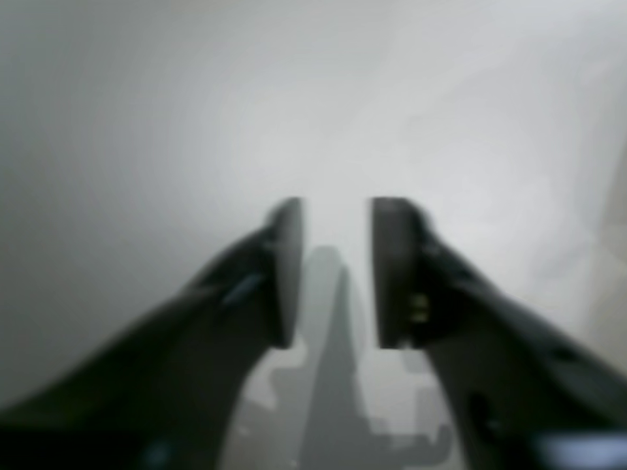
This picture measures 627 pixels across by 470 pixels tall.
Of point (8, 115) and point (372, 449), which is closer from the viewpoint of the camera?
point (372, 449)

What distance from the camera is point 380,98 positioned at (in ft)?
0.57

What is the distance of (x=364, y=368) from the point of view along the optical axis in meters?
0.15

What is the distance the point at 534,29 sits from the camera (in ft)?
0.54

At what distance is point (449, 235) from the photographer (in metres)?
0.15

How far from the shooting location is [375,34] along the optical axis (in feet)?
0.58

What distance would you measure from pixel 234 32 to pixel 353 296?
0.15 m

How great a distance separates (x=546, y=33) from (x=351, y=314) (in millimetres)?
164

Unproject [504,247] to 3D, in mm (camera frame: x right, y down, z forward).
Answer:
(85, 6, 150)

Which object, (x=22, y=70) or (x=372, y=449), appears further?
(x=22, y=70)

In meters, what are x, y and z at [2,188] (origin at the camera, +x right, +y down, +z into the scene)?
(-0.159, -0.024, 0.196)

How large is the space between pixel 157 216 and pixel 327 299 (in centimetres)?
9.2

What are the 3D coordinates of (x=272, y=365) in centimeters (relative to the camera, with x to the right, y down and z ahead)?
(-1.8, 5.8, 16.0)

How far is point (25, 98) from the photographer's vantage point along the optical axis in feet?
0.65

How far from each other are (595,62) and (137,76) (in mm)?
226

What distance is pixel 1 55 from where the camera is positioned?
204 mm

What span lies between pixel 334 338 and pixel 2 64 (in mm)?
228

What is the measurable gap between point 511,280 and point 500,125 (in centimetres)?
7.3

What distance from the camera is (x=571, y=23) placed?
16.0cm

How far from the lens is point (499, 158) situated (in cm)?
15.7
